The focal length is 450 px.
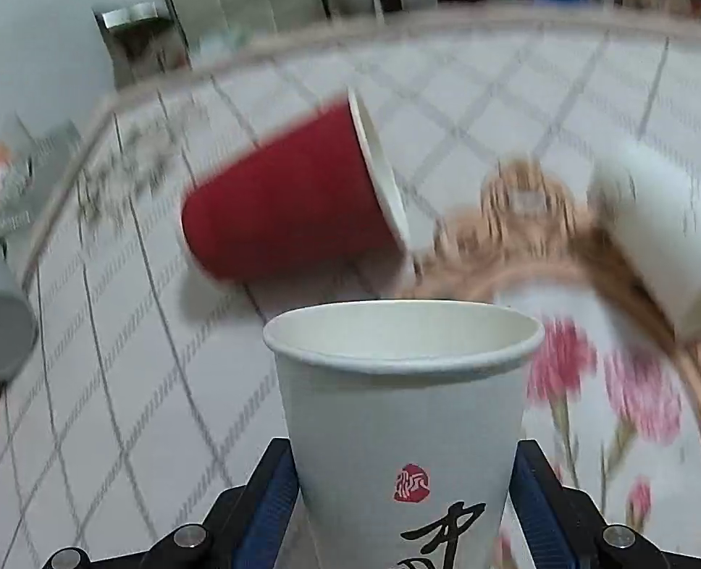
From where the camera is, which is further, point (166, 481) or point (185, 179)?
point (185, 179)

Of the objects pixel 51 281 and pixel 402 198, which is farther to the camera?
pixel 51 281

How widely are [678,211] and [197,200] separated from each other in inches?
8.84

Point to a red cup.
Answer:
(291, 205)

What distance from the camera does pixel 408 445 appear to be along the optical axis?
8.0 centimetres

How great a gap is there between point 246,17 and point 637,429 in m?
1.217

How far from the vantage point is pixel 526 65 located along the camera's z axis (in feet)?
1.028

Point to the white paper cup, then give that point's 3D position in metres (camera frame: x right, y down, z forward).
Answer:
(407, 465), at (0.011, 0.035, 0.081)

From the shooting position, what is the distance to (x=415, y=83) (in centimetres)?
32.4

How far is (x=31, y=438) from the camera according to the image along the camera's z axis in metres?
0.245

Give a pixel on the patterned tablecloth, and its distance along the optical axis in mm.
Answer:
(117, 393), 243 mm

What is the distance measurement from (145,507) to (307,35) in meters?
0.436

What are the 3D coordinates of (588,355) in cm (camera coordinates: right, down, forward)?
(11.1, 3.1, 18.7)

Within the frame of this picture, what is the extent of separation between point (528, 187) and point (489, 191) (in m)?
0.024

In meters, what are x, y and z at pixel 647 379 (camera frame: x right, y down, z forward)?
(0.138, 0.042, 0.172)

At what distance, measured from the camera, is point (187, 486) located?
0.662ft

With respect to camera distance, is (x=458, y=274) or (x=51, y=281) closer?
(x=458, y=274)

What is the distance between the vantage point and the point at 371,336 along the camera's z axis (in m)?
0.138

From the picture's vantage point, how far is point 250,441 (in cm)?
20.7

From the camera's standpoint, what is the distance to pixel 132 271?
29.2cm
